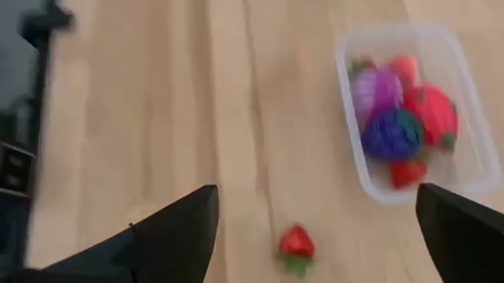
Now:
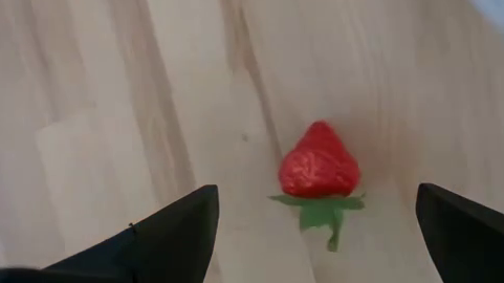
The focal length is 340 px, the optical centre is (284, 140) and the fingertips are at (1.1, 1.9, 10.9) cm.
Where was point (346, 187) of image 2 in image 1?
[310, 252]
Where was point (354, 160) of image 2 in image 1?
[312, 243]
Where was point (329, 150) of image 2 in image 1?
[304, 234]
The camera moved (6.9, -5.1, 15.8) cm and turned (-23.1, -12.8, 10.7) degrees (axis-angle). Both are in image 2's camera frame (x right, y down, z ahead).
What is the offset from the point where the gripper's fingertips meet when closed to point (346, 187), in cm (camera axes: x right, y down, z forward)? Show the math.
Match in image 1: (310, 252)
Lens distortion: small
With the camera's turn undone = (310, 252) rotated by (23.1, 12.8, -10.7) degrees = (395, 99)
Disparity in y = 99 - 187 = -88 px
Pixels from centre = 99 - 140 = -41 px
Depth = (focal length * move down - pixels from centre * move ahead) / disparity = (340 * (-5.1) - (-41) * 15.8) / (-88) = (-1734 - (-647.8)) / (-88) = -1086.2 / (-88) = 12.3 cm
Right of the camera = (x - centre x) * depth / focal length = (346 - 284) * 12.3 / 340 = 2.2 cm
Down from the camera = (y - centre y) * depth / focal length = (187 - 140) * 12.3 / 340 = 1.7 cm
From the fingertips = (right, down, depth) - fingertips = (2.2, 1.7, 12.3) - (1.1, 1.9, 10.9) = (1.1, -0.2, 1.4) cm
Would closing now pinch that exact spot? maybe
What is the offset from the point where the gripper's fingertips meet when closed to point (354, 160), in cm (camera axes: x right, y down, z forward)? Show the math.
Match in image 1: (312, 243)
Lens distortion: small
With the camera's turn undone = (312, 243) rotated by (23.1, 12.8, -10.7) degrees = (396, 90)
Disparity in y = 90 - 160 = -70 px
Pixels from centre = 90 - 140 = -50 px
Depth = (focal length * move down - pixels from centre * move ahead) / disparity = (340 * (-5.1) - (-50) * 15.8) / (-70) = (-1734 - (-790)) / (-70) = -944 / (-70) = 13.5 cm
Right of the camera = (x - centre x) * depth / focal length = (354 - 284) * 13.5 / 340 = 2.8 cm
Down from the camera = (y - centre y) * depth / focal length = (160 - 140) * 13.5 / 340 = 0.8 cm
From the fingertips = (right, down, depth) - fingertips = (2.8, 0.8, 13.5) - (1.1, 1.9, 10.9) = (1.7, -1.1, 2.6) cm
Would closing now pinch that exact spot? no
